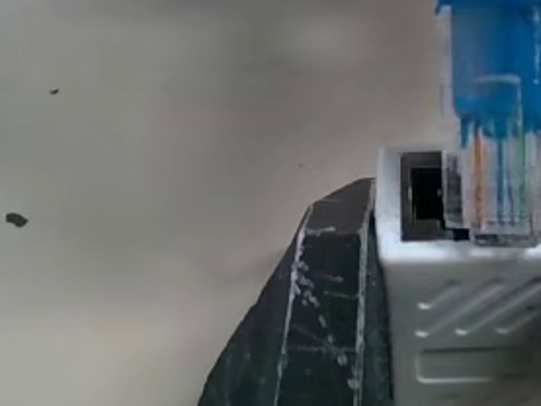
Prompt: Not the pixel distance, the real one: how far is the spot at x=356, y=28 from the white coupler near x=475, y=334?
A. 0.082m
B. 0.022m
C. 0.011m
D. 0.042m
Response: A. 0.082m

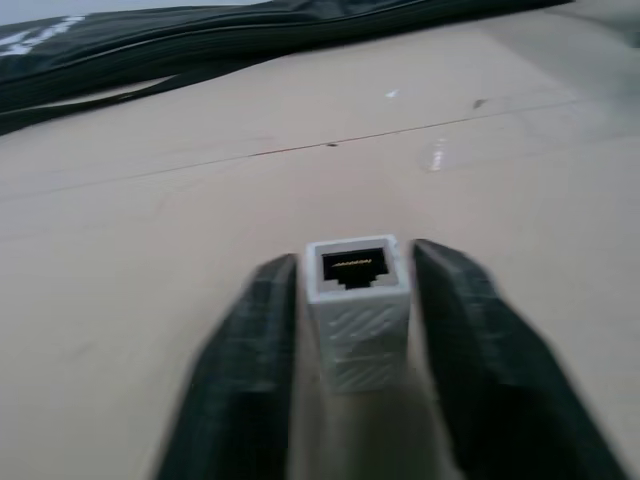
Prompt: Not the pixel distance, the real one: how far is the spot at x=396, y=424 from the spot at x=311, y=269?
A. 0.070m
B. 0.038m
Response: B. 0.038m

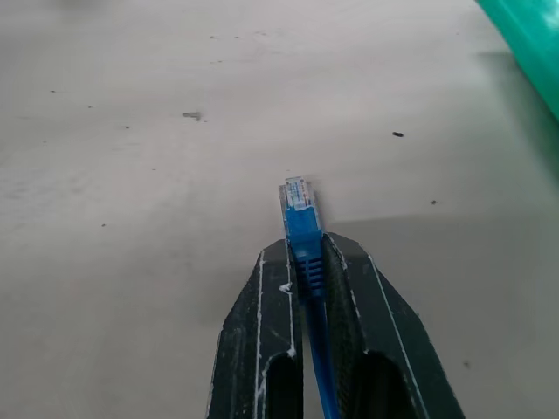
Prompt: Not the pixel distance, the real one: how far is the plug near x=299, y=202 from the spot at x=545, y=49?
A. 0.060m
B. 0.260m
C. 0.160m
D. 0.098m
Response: D. 0.098m

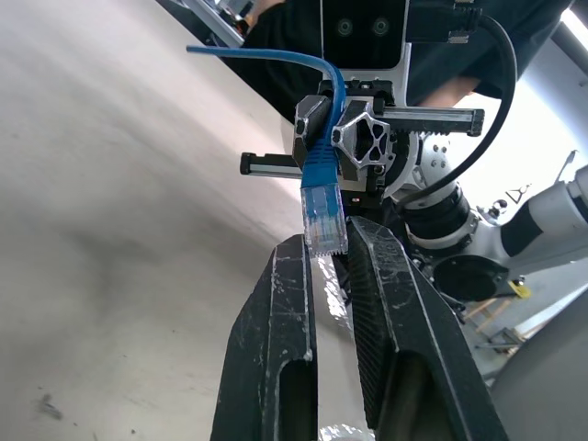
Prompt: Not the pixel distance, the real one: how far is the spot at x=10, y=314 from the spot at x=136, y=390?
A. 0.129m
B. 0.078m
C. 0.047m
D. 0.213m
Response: C. 0.047m

